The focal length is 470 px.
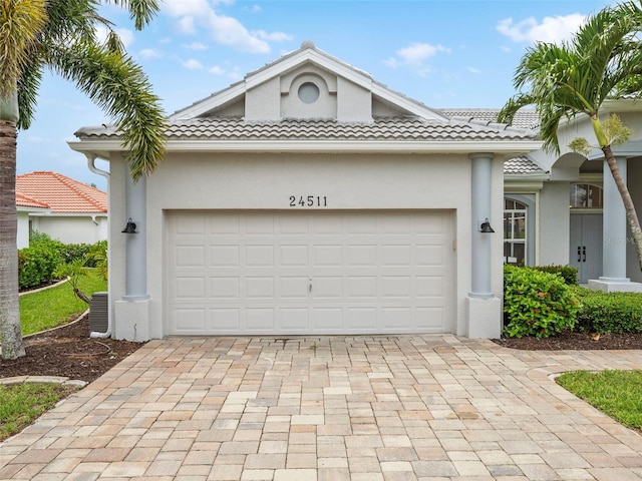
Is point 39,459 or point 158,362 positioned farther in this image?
point 158,362

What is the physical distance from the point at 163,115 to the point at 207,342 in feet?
13.8

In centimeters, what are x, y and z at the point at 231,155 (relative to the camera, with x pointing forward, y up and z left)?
(905, 162, 172)

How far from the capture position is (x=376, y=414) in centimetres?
539

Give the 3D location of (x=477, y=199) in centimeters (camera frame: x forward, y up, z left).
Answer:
(916, 79, -304)

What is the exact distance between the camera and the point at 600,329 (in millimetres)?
9336

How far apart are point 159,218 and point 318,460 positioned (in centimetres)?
616

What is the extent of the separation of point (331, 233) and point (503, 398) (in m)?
4.60

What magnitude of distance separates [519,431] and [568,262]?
11.8 metres

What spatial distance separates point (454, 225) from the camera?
9.38m

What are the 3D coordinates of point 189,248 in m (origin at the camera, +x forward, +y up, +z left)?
(9.37, -0.15, 2.61)

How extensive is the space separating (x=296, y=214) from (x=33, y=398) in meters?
5.33

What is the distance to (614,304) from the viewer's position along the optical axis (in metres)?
9.47

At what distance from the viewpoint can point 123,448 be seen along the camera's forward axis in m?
4.55

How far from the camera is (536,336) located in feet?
29.6

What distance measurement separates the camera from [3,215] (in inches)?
283

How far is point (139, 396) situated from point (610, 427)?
5.47m

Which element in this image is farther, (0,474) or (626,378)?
(626,378)

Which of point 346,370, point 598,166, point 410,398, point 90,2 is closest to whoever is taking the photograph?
point 410,398

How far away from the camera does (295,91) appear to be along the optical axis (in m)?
10.3

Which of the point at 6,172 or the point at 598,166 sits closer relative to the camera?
the point at 6,172

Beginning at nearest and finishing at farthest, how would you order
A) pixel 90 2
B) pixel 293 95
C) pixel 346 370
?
pixel 346 370
pixel 90 2
pixel 293 95

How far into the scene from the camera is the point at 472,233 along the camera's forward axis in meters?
9.20
